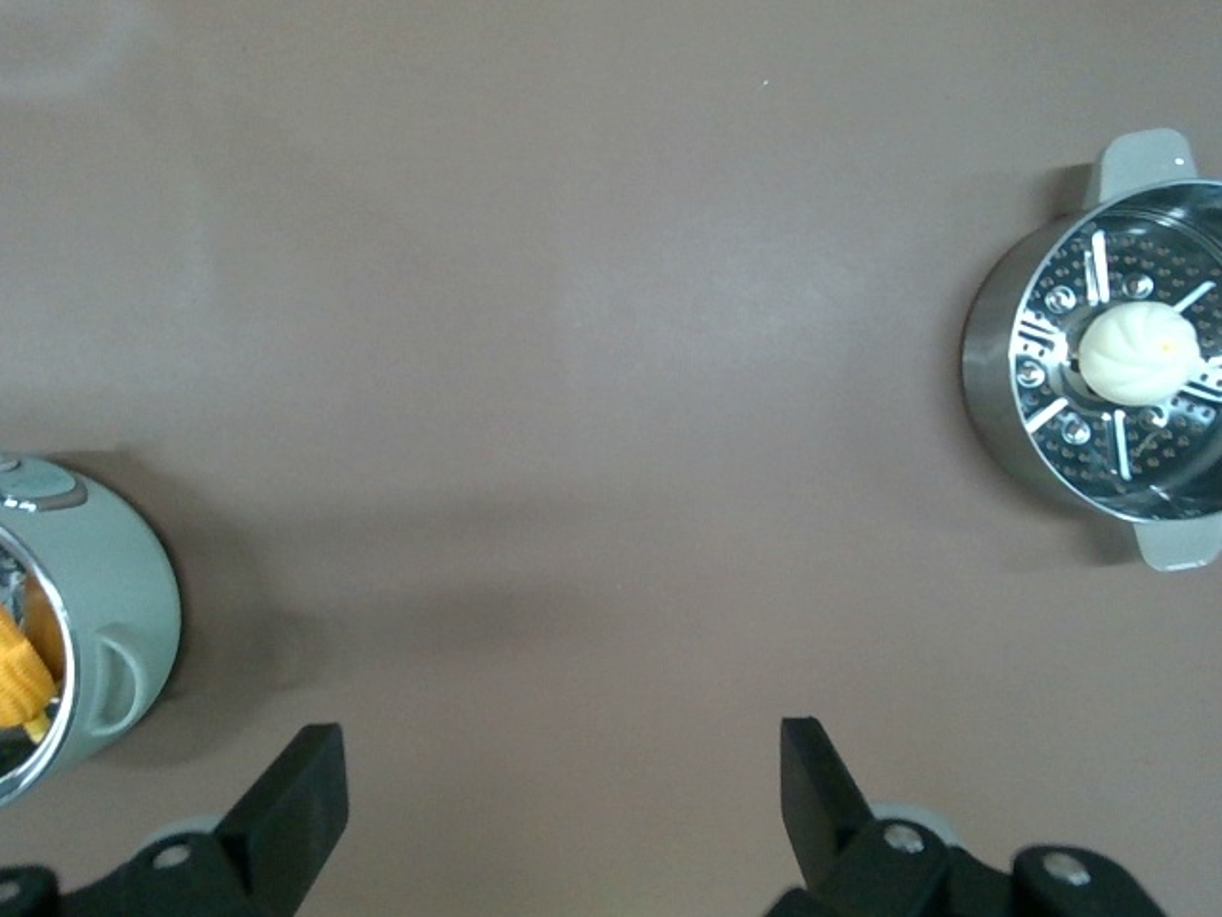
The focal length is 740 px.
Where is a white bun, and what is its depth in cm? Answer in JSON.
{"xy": [1140, 350], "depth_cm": 53.7}
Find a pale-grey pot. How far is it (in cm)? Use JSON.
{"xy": [84, 621], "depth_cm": 49.0}
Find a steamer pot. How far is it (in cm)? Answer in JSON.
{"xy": [1009, 363], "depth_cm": 50.9}
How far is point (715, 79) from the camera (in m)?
0.562
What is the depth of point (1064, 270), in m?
0.571
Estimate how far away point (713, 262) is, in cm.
57.7
